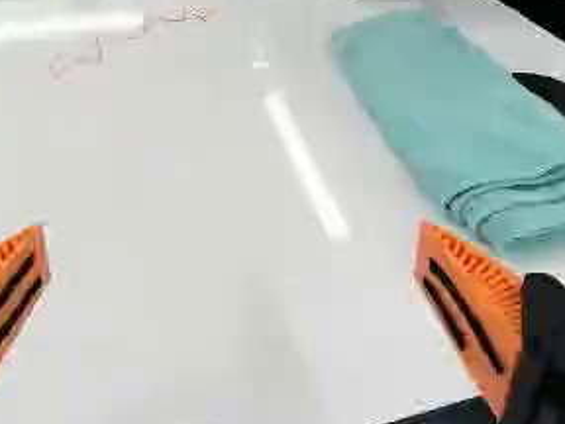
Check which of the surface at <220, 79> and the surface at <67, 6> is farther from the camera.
the surface at <67, 6>

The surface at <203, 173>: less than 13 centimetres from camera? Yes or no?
no

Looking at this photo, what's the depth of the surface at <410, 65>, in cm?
39.7 centimetres

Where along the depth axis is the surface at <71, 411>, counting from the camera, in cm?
21.8 centimetres

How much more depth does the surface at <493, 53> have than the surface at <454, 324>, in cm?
29.5 centimetres

